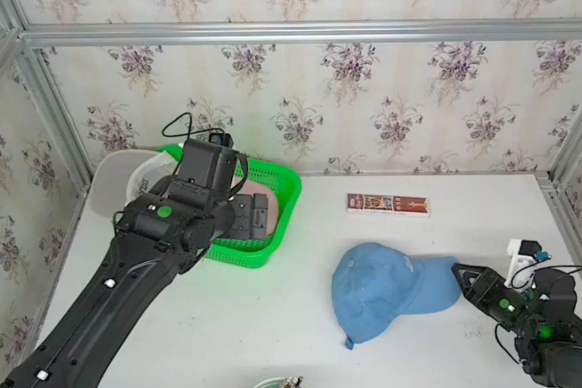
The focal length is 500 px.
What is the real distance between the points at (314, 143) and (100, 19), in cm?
52.2
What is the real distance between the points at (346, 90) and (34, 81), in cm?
64.9
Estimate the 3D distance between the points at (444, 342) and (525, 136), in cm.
58.3
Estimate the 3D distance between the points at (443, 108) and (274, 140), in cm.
39.9
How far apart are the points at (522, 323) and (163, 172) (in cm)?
80.0
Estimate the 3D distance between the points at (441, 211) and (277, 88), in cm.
46.7
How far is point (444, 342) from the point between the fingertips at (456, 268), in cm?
13.8
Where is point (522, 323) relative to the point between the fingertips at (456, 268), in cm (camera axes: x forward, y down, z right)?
-14.3, 7.2, 6.0
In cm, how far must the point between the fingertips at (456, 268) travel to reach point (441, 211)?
26.2
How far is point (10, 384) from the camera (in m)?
0.42
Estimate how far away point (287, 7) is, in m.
0.96
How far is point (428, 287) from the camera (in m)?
0.92
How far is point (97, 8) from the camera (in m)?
0.95
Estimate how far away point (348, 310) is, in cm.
90.1
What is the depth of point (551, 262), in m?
0.81
